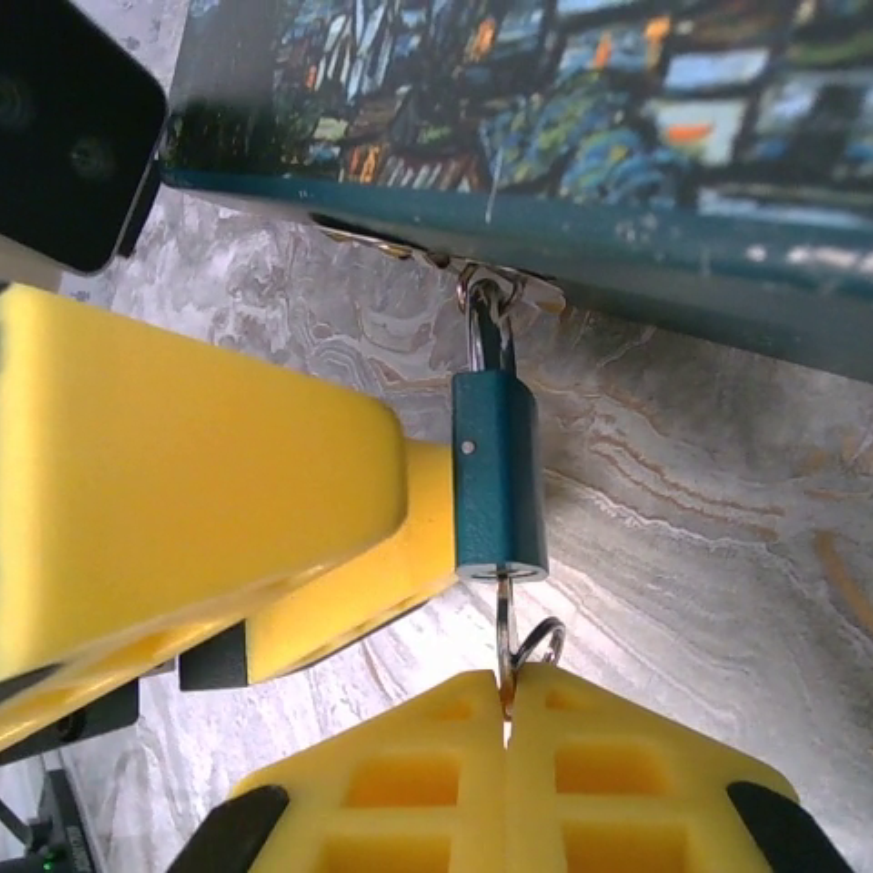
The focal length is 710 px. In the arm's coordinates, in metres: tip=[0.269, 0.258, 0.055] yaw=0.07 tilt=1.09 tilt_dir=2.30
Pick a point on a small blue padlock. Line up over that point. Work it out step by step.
Small blue padlock: at (501, 541)
Going straight down, the gripper lands at: (684, 697)
Offset right in the picture ~ 0.013 m (measured in the arm's xy plane; from this camera angle, the point appears left of the landing spot)
Offset up in the picture ~ 0.019 m
Picture right, in the arm's axes = (cos(yaw), sin(yaw)) = (cos(0.07), sin(0.07)) = (0.998, 0.070)
Picture up, in the arm's axes = (-sin(yaw), cos(yaw)) = (-0.070, 0.998)
Move = offset right * picture right + offset up * picture up = 0.013 * (0.998, 0.070) + 0.019 * (-0.070, 0.998) = (0.012, 0.020) m
New position = tip + move = (0.269, 0.258) + (0.012, 0.020) = (0.281, 0.278) m
Length of the move = sqrt(0.012**2 + 0.020**2) = 0.023 m
Lined up to begin with (within 0.02 m)? 0.023 >= 0.02, so no
